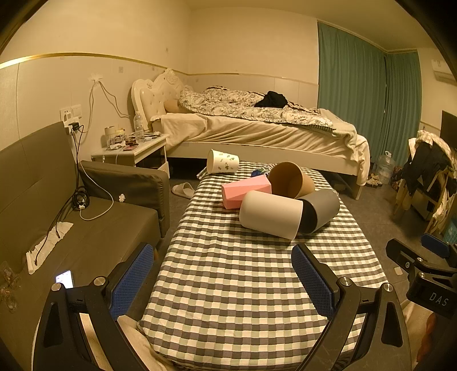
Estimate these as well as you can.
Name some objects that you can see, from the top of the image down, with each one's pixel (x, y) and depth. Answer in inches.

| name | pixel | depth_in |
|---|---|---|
| clear plastic bottle | [139, 135] | 39.4 |
| white bed | [192, 135] | 52.9 |
| white nightstand | [140, 156] | 38.0 |
| white patterned paper bucket | [218, 161] | 18.7 |
| brown trash can | [286, 179] | 14.1 |
| white slipper | [185, 190] | 53.8 |
| pink box | [233, 193] | 13.5 |

